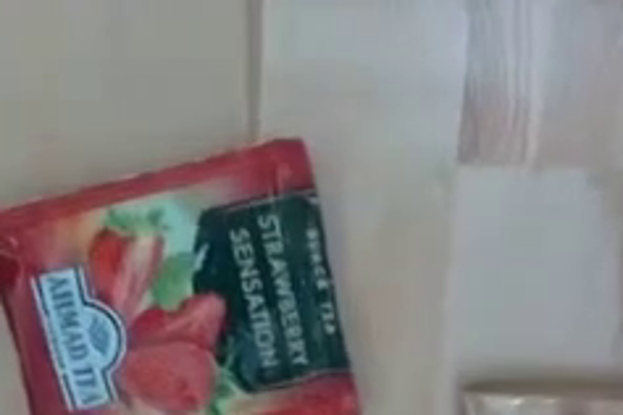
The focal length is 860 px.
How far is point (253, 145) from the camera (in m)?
0.186
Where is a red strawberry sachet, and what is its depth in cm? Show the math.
Location: (161, 271)
Endpoints: (16, 346), (332, 276)
Apparent size = √((332 - 16)² + (346 - 276)²) = 324 px
Real size ≈ 7.3 cm
Distance = focal length · real size / apparent size = 860 · 7.3 / 324 = 19.4 cm
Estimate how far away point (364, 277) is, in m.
0.192
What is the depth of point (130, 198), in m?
0.189
